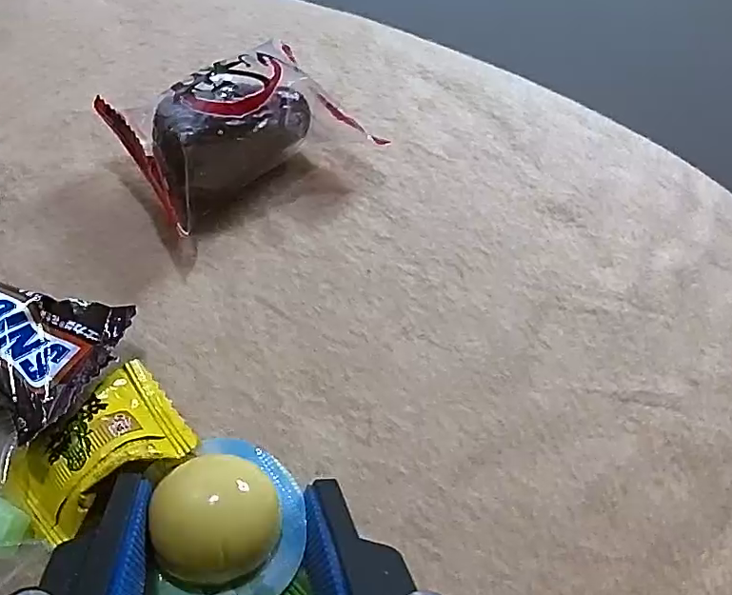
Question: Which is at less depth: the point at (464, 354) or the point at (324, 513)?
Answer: The point at (324, 513) is closest.

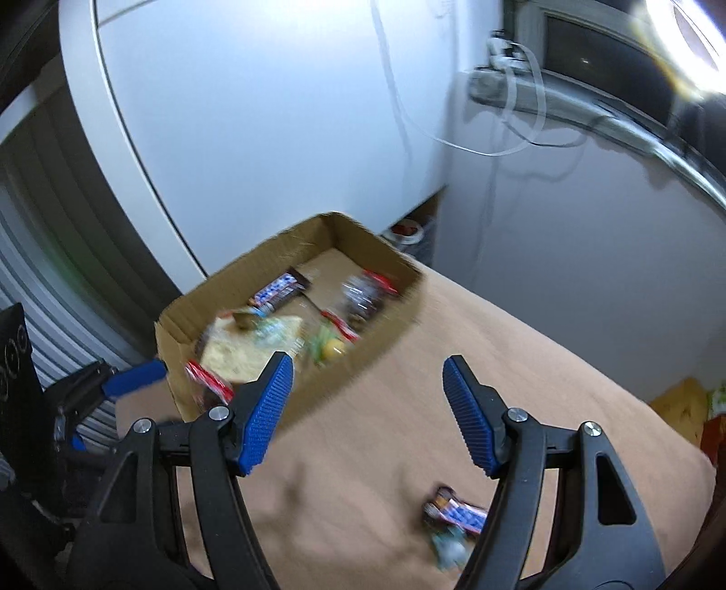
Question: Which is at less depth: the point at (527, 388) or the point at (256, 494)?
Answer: The point at (256, 494) is closest.

